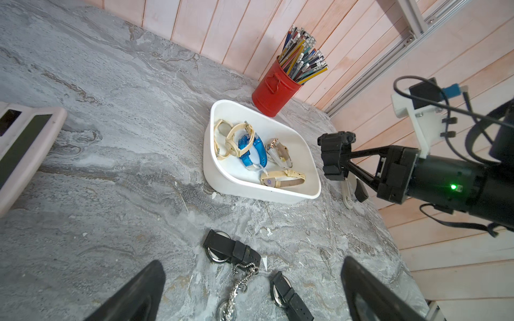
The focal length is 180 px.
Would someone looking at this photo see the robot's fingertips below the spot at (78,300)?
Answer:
No.
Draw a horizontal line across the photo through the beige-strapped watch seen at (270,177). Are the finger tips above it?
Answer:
No.
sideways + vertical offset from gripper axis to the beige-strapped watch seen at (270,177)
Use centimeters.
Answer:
Right by 3.5 cm, down by 9.4 cm.
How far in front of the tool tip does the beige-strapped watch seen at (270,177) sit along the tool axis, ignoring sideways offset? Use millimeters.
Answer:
Approx. 242 mm.
